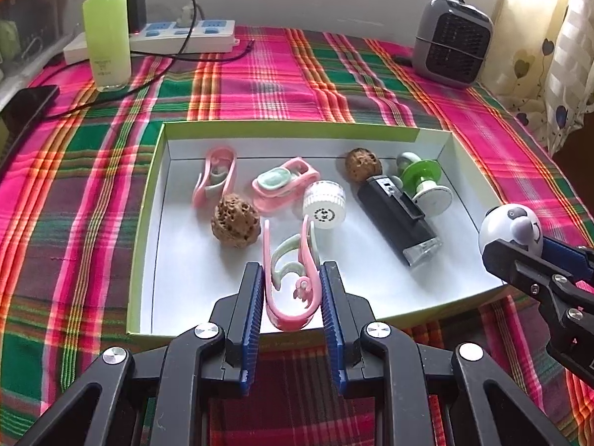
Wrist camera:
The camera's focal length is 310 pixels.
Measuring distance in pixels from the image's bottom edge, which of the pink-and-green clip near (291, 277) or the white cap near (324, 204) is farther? the white cap
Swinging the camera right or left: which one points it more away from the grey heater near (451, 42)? left
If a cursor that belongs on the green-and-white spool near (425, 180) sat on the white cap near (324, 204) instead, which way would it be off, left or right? left
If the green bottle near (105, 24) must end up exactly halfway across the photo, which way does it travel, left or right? right
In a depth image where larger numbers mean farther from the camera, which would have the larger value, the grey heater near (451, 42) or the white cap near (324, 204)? the grey heater
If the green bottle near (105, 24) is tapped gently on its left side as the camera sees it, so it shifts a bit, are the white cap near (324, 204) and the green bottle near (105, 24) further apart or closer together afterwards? closer together
